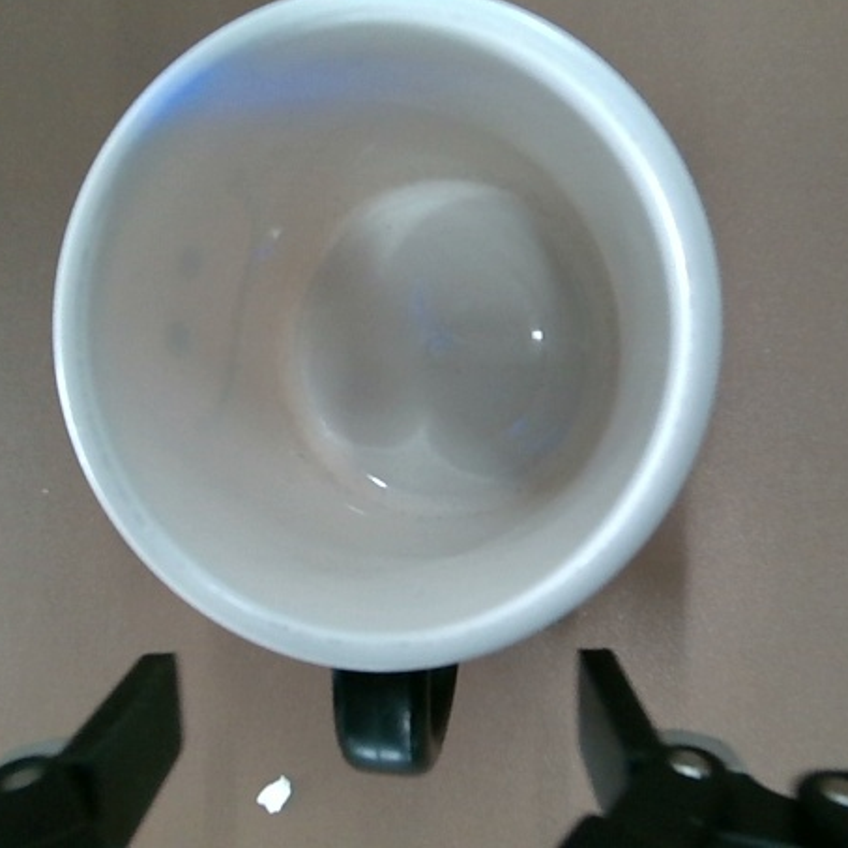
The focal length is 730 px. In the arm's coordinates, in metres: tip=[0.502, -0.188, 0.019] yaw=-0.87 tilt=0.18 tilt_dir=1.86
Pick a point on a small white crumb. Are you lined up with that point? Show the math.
Small white crumb: pixel (276, 792)
Where the gripper would land: (379, 665)
Gap right in the image ≈ -0.035 m
Gap up in the image ≈ -0.048 m
Image right, in the arm's axes = (cos(yaw), sin(yaw)) = (cos(-0.87), sin(-0.87)) = (0.645, -0.764)
Image up, in the arm's axes = (-sin(yaw), cos(yaw)) = (0.764, 0.645)
Move = gap right · image right + gap up · image up = -0.035 · (0.645, -0.764) + (-0.048) · (0.764, 0.645) = (-0.059, -0.004) m
Goal = tip + move = (0.502, -0.188) + (-0.059, -0.004) = (0.443, -0.192) m
Length of the move = √((-0.059)² + (-0.004)²) = 0.059 m
Lined up (within 0.02 m)? 0.059 ≥ 0.02, so no
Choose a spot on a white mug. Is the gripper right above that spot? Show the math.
White mug: pixel (388, 328)
Where the gripper would land: (379, 665)
Gap right in the image ≈ -0.002 m
Gap up in the image ≈ 0.076 m
Image right, in the arm's axes = (cos(yaw), sin(yaw)) = (cos(-0.87), sin(-0.87)) = (0.645, -0.764)
Image up, in the arm's axes = (-sin(yaw), cos(yaw)) = (0.764, 0.645)
Move = gap right · image right + gap up · image up = -0.002 · (0.645, -0.764) + 0.076 · (0.764, 0.645) = (0.057, 0.051) m
Goal = tip + move = (0.502, -0.188) + (0.057, 0.051) = (0.559, -0.137) m
Length of the move = √(0.057² + 0.051²) = 0.076 m
Lined up (within 0.02 m)? 0.076 ≥ 0.02, so no
